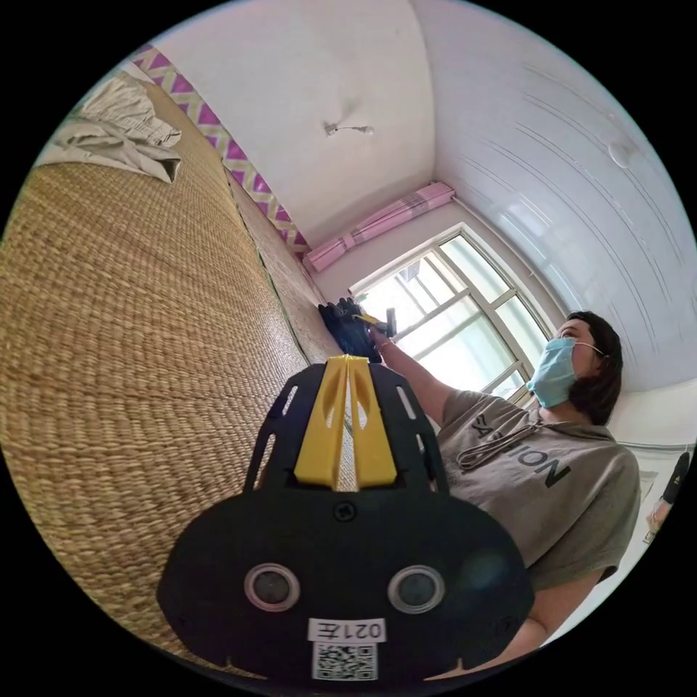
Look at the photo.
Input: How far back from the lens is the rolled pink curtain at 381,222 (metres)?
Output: I'd say 2.618 metres.
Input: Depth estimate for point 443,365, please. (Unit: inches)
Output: It's about 104.4 inches away.
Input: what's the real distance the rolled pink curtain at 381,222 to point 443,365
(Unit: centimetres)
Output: It comes to 224.6 centimetres.
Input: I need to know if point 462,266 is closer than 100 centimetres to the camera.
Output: No.
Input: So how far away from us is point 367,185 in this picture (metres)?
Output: Estimated at 2.316 metres.
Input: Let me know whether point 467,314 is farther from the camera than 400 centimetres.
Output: No.
